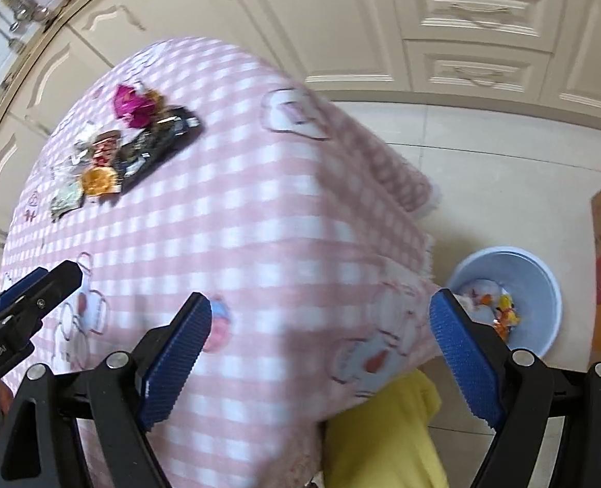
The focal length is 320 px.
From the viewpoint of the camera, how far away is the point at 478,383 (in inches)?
2.84

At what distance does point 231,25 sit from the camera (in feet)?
2.505

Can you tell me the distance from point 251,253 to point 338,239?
1.90 inches

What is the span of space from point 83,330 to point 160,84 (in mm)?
243

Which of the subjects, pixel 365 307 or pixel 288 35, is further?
pixel 288 35

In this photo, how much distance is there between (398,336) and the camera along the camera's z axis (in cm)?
20.6

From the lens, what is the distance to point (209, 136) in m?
0.214

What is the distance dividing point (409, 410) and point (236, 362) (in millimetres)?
257

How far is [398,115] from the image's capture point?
952 mm

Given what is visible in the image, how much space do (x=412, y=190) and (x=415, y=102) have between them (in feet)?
2.281

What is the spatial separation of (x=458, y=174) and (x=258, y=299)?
2.798 feet

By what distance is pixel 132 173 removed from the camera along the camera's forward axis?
0.236m

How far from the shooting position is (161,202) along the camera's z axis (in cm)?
21.5

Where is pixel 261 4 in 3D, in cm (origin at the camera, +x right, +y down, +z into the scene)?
(-11.5, -62.4, 66.5)

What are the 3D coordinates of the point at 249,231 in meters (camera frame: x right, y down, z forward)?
(-0.028, -0.007, 0.177)

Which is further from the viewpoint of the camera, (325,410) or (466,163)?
(466,163)

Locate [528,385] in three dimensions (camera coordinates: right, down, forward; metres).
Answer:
(0.055, 0.037, 0.058)

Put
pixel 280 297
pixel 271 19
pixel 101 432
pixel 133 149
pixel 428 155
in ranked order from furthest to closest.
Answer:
pixel 428 155 → pixel 271 19 → pixel 133 149 → pixel 280 297 → pixel 101 432

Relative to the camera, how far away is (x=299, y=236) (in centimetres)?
16.7

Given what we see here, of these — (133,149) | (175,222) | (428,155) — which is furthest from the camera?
(428,155)

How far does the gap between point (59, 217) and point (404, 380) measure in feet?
1.452

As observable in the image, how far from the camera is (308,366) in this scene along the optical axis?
15.4 cm

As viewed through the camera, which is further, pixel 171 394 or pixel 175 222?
pixel 175 222
